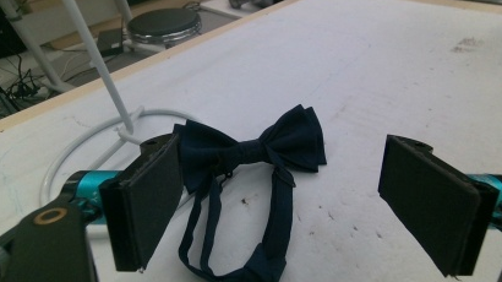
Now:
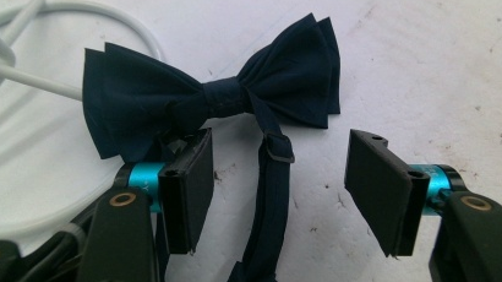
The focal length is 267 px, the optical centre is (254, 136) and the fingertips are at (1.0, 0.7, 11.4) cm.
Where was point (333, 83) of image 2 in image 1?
[319, 145]
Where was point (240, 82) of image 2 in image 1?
[260, 141]
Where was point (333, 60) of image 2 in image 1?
[317, 130]
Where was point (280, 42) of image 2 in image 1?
[282, 119]
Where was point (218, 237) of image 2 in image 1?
[246, 238]
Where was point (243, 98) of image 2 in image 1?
[262, 149]
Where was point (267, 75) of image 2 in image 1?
[276, 137]
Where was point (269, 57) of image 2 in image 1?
[276, 127]
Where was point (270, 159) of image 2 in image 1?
[278, 178]
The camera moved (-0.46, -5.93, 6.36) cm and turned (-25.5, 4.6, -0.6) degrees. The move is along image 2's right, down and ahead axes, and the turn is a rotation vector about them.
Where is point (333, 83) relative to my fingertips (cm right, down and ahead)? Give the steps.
Match in image 1: (319, 145)
Lens distortion: small
Corrected for the turn = (319, 145) rotated by (25.5, -4.6, 0.6) degrees = (302, 21)
Shift in y = 21 - 83 = -62 px
Pixels from centre = 21 - 136 = -115 px
Depth = (focal length · move down - pixels from centre · move ahead) / shift = (267 · (-5.93) - (-115) · 6.36) / (-62) = (-1583.31 - (-731.4)) / (-62) = -851.91 / (-62) = 13.7 cm
Right of the camera = (x - centre x) · depth / focal length = (333 - 254) · 13.7 / 267 = 4.1 cm
Down from the camera = (y - centre y) · depth / focal length = (83 - 136) · 13.7 / 267 = -2.7 cm
Offset = (right, down, depth) - fingertips = (4.1, -2.7, 13.7) - (1.0, 0.7, 11.4) = (3.1, -3.4, 2.3) cm
Between the fingers? no
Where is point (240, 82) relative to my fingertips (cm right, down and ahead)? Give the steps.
Match in image 1: (260, 141)
Lens distortion: small
Corrected for the turn = (260, 141) rotated by (25.5, -4.6, 0.6) degrees = (238, 15)
Shift in y = 15 - 82 = -67 px
Pixels from centre = 15 - 136 = -121 px
Depth = (focal length · move down - pixels from centre · move ahead) / shift = (267 · (-5.93) - (-121) · 6.36) / (-67) = (-1583.31 - (-769.56)) / (-67) = -813.75 / (-67) = 12.1 cm
Right of the camera = (x - centre x) · depth / focal length = (240 - 254) · 12.1 / 267 = -0.6 cm
Down from the camera = (y - centre y) · depth / focal length = (82 - 136) · 12.1 / 267 = -2.4 cm
Offset = (right, down, depth) - fingertips = (-0.6, -2.4, 12.1) - (1.0, 0.7, 11.4) = (-1.6, -3.1, 0.7) cm
Between the fingers? no
